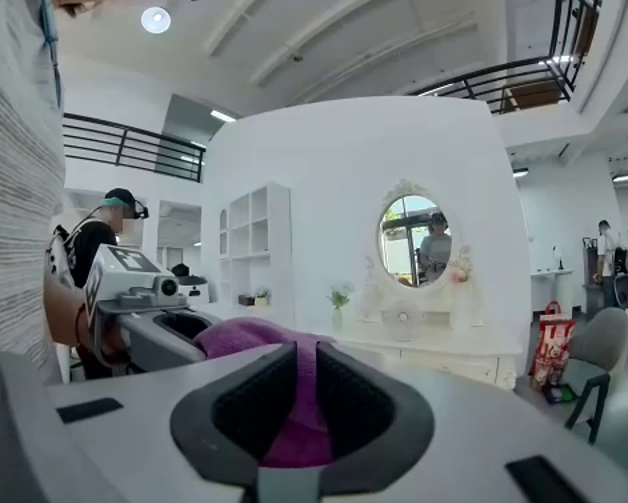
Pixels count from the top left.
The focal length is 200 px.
Compare the depth of point column 239, row 155 and point column 312, row 278; which is closer to the camera? Point column 312, row 278.
Distance of point column 271, row 202 from camera < 3 feet? (Y/N) N.
Tell me the distance between the camera and point column 190, row 224. About 12.5 feet.
Depth of point column 192, row 68 from the viewer? About 10.4 feet.
Of point column 448, row 106 and point column 243, row 134, which has the smaller depth? Point column 448, row 106.
